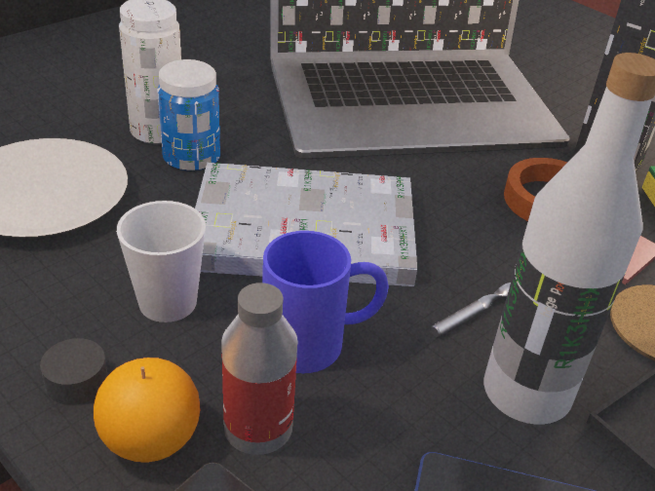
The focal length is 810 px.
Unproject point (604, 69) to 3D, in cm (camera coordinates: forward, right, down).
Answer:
(86.9, 30.2, -19.2)

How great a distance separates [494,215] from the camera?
86.0 centimetres

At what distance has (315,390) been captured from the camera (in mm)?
661

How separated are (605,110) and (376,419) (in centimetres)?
29.7

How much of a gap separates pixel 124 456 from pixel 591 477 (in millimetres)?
348

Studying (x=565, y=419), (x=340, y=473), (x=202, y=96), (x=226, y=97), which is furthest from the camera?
(x=226, y=97)

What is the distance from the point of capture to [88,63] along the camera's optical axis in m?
1.05

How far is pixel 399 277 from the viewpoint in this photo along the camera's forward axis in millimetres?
758

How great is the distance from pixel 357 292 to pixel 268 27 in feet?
1.85

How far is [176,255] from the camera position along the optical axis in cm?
65.2

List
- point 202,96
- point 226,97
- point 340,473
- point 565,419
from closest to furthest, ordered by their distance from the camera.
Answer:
point 340,473, point 565,419, point 202,96, point 226,97

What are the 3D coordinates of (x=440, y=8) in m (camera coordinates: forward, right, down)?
(1.077, 0.151, -0.318)

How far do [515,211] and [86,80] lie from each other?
55.4cm

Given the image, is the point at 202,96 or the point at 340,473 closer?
the point at 340,473

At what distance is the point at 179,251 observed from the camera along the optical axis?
651 millimetres

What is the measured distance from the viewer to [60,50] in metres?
1.08

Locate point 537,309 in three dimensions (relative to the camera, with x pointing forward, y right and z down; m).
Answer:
(0.578, 0.152, 0.046)

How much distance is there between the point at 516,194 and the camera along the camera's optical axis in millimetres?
856

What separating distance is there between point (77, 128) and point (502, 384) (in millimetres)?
573

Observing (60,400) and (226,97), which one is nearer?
(60,400)

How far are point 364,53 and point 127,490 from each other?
70.1cm

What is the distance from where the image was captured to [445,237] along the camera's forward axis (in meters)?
0.83

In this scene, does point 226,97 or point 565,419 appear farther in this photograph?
point 226,97
